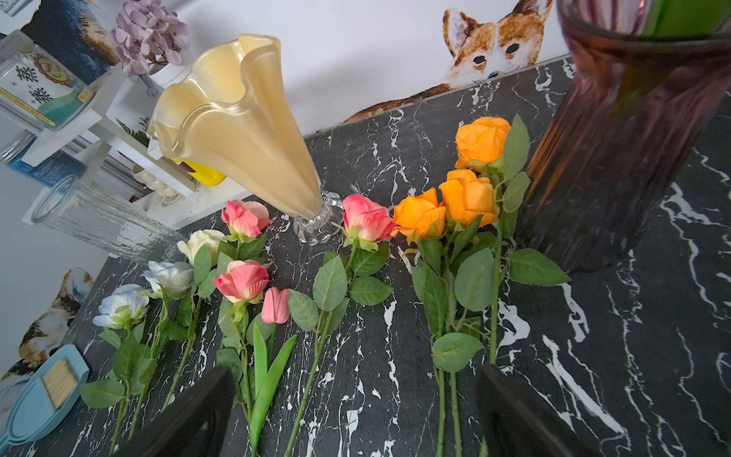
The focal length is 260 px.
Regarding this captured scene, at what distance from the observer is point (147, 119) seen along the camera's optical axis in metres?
0.56

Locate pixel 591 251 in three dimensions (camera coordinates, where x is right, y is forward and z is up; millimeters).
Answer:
(200, 216, -15)

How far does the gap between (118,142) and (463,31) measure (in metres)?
0.62

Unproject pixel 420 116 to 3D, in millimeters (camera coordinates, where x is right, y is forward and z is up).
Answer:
(114, 440, 185)

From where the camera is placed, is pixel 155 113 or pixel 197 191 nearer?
pixel 155 113

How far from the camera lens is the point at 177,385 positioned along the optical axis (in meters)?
0.38

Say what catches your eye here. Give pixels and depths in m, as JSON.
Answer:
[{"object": "dark purple ribbed vase", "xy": [625, 139], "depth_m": 0.144}]

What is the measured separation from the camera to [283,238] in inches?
17.18

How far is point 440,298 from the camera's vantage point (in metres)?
0.26

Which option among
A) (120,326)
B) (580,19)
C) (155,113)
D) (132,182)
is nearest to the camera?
(580,19)

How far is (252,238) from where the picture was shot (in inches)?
17.47

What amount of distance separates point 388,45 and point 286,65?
0.19 metres

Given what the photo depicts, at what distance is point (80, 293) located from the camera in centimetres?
63.9

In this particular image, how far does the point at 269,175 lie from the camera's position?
0.28m

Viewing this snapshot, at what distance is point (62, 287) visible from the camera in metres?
0.61

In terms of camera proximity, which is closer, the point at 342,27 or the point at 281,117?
the point at 281,117

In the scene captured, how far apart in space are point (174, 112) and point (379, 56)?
333 millimetres

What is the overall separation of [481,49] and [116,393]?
75.5 cm
